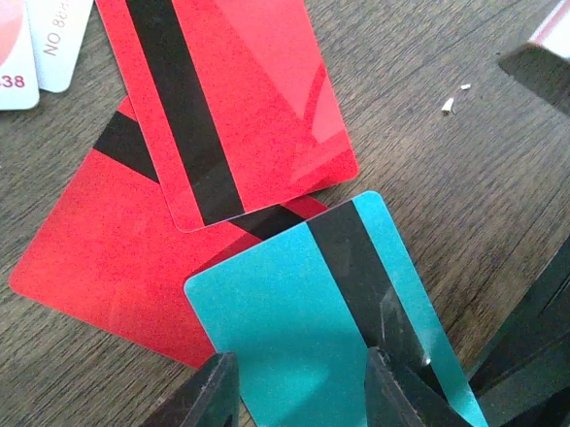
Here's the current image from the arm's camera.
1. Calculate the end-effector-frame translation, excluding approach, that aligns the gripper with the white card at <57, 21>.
5.7 cm left and 8.0 cm up
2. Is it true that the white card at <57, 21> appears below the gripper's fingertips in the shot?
no
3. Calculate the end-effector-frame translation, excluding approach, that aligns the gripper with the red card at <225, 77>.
2.0 cm left and 6.7 cm up
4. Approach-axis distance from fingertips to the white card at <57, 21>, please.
2.9 cm
